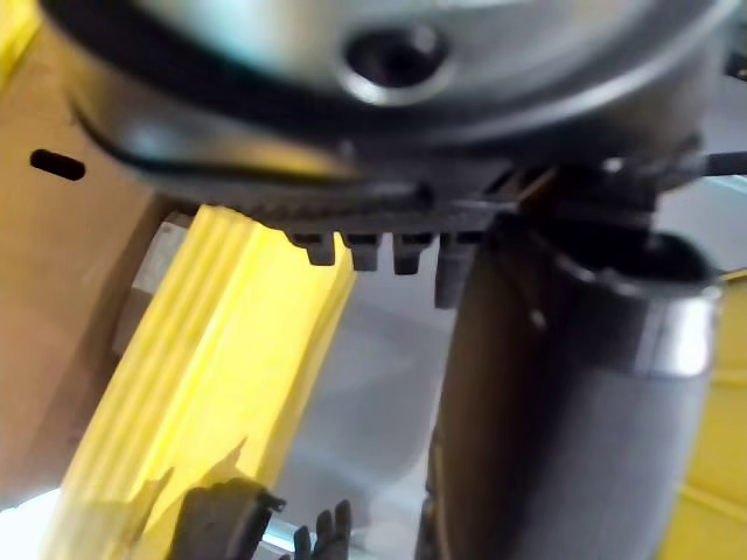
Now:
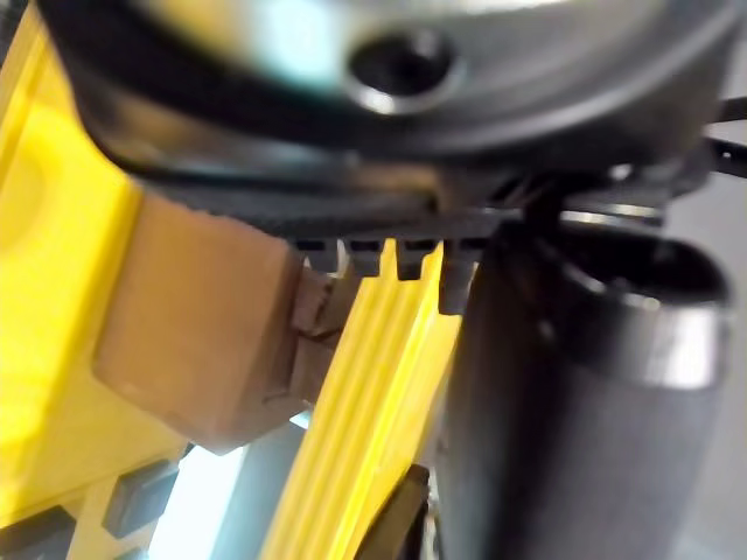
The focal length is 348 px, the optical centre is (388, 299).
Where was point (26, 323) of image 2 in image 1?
out of view
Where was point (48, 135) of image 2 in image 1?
out of view
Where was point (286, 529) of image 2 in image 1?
[57, 536]
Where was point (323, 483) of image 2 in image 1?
[97, 484]
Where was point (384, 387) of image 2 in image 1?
[164, 383]
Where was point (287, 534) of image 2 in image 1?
[58, 542]
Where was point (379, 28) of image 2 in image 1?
moved
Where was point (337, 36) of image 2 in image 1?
moved
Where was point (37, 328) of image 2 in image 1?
out of view
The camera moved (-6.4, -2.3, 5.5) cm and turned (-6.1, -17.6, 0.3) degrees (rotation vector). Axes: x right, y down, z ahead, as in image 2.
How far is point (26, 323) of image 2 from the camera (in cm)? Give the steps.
Match in image 1: out of view, so can't triangulate
Depth ~ 48.0 cm
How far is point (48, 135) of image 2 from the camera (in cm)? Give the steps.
Match in image 1: out of view, so can't triangulate
Depth ~ 42.2 cm
